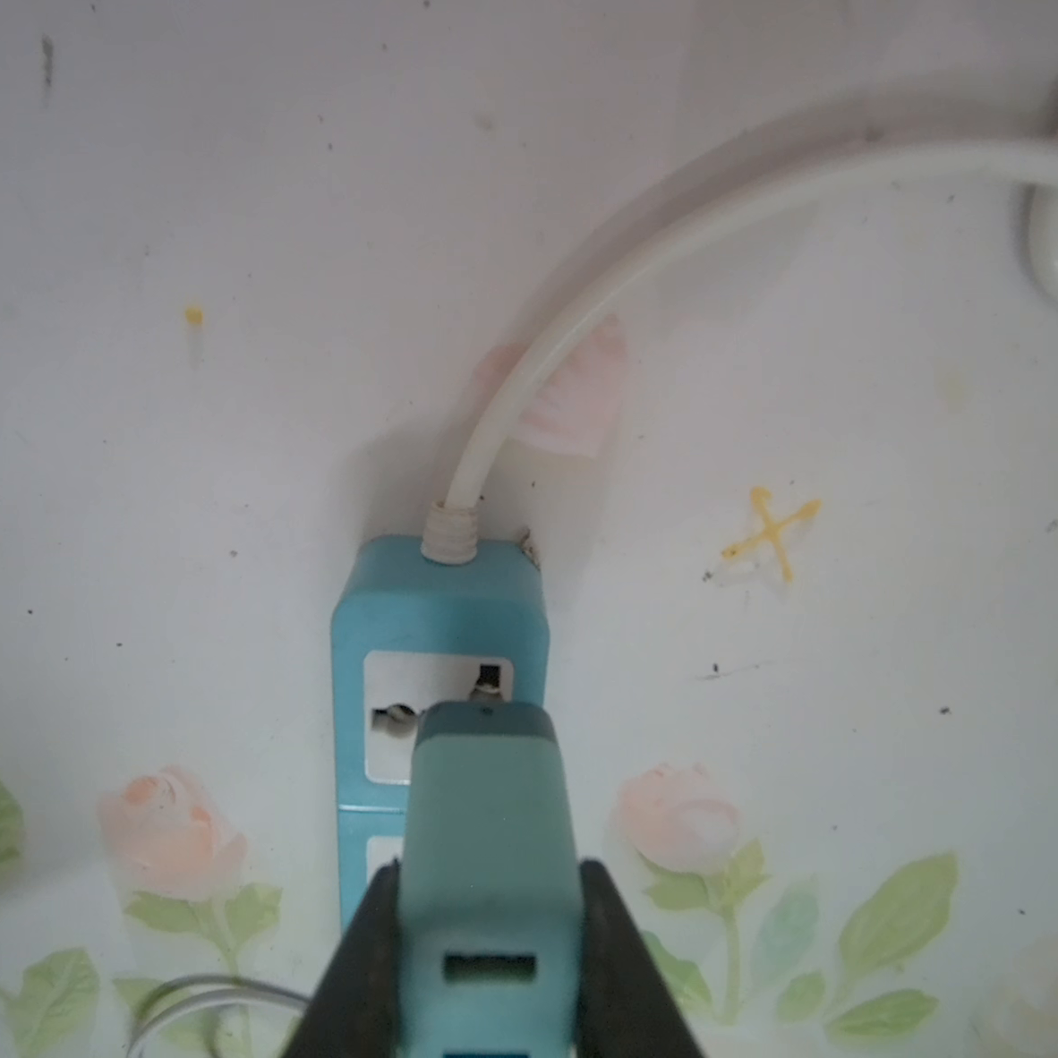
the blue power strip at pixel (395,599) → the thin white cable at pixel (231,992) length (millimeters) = 178
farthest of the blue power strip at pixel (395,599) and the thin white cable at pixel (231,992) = thin white cable
